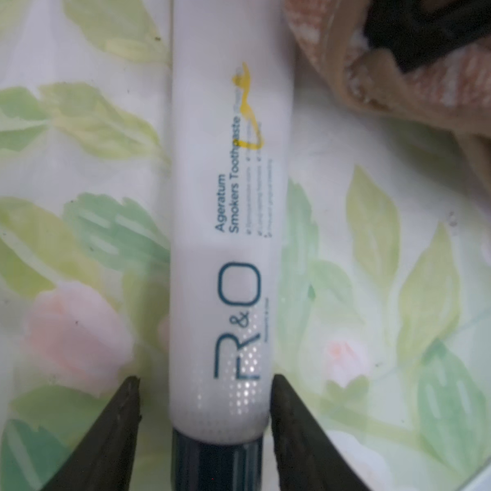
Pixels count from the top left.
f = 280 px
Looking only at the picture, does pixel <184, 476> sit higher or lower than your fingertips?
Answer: In the picture, pixel <184, 476> appears lower than the fingertips.
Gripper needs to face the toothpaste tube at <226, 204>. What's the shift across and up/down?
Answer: 0.5 centimetres right and 5.8 centimetres up in the tool frame.
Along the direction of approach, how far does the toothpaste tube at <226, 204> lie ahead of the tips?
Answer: That'd be 2.1 centimetres.
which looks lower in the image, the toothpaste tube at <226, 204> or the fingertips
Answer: The fingertips are lower in the image.
